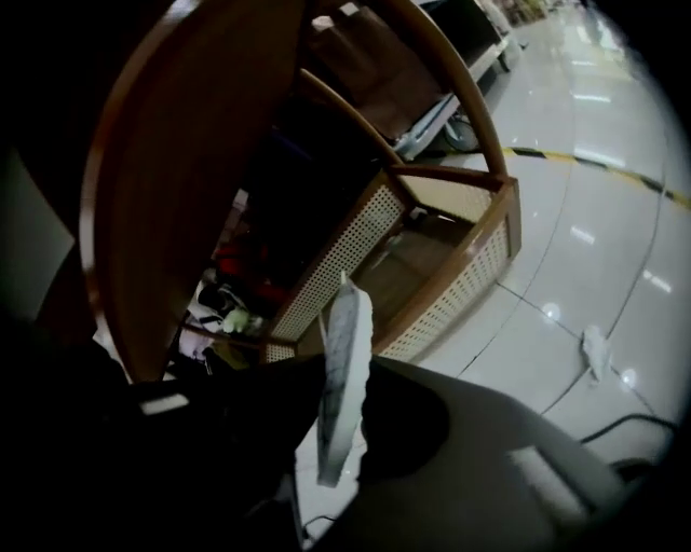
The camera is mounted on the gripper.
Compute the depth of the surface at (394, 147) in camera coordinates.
roughly 33 centimetres
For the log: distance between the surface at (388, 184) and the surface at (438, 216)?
roughly 18 centimetres
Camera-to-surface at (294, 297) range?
roughly 50 centimetres
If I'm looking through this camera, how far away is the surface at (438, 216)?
roughly 43 centimetres
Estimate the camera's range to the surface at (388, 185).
roughly 42 centimetres
